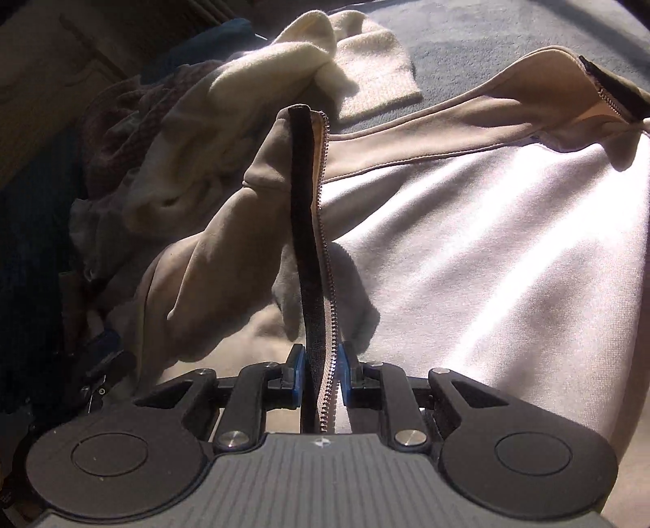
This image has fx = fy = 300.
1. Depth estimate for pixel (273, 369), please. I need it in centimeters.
9.4 cm
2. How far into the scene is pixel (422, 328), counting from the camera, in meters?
0.144 m
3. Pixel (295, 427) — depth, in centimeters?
15.2 cm
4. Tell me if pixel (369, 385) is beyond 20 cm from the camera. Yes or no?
no
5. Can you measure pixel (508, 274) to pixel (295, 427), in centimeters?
13.3 cm
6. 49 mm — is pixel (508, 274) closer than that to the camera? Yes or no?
no
